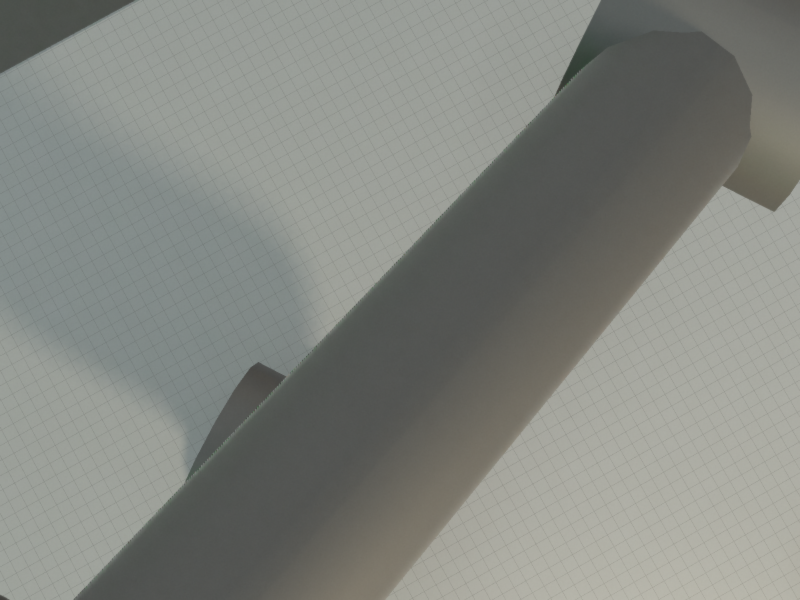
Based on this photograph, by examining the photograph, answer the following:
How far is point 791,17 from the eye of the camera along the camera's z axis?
2.153 feet

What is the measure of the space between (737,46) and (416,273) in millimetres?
172

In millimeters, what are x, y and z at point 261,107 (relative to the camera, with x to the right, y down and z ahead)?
(-86, -120, 1055)

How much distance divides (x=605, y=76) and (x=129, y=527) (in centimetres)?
50.9

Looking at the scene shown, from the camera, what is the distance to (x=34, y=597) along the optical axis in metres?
1.03

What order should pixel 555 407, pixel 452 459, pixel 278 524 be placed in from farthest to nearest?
pixel 555 407 → pixel 452 459 → pixel 278 524

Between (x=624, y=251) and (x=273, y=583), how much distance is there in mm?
188

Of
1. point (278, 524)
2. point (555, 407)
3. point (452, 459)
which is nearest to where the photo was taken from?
point (278, 524)

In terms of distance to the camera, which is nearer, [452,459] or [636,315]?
[452,459]

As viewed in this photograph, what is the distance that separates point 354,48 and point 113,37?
151 millimetres

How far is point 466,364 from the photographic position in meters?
0.55

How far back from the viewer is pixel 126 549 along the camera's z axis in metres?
0.51

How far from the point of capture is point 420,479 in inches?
20.93

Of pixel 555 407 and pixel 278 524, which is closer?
pixel 278 524

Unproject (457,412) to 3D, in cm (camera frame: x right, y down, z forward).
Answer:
(1.8, 3.6, 54.5)

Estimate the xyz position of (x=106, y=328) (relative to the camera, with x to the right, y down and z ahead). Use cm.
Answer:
(-18.0, 1.7, 104.2)

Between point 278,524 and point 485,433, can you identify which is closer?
point 278,524

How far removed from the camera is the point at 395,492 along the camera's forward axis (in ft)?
1.72

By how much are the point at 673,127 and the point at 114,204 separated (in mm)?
506

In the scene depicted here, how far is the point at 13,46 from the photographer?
1704mm

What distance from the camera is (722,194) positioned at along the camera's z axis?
3.434ft

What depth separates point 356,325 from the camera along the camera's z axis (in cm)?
56.1

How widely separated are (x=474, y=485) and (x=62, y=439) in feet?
1.72
